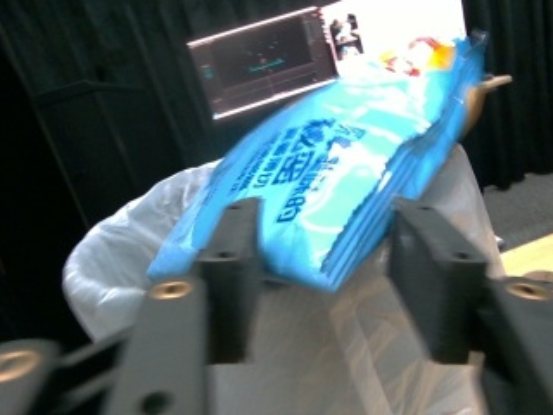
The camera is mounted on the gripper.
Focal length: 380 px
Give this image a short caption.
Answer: Gripper holding a packet over a bin
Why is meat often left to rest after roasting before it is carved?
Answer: Resting helps the meat keep more of its juices when it is cut.
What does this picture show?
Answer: A blue plastic packet with dark printed characters is held between black gripper fingers over a bin with a translucent plastic bag in it, with a lit screen and dark curtains behind.
Where along the depth axis is the surface at 190,78, counting from the camera?
Answer: Somewhere near 1.88 m.
If I'm looking through this camera, how far away is the surface at 514,21?
Answer: Looks like 2.18 m.
Which object, the surface at 97,116 or the liner seen at 121,251, has more distance to the camera?
Answer: The surface at 97,116, I'd say.
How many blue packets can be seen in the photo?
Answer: One
Depth to the surface at 455,286, please.
Answer: 0.07 m from the camera.
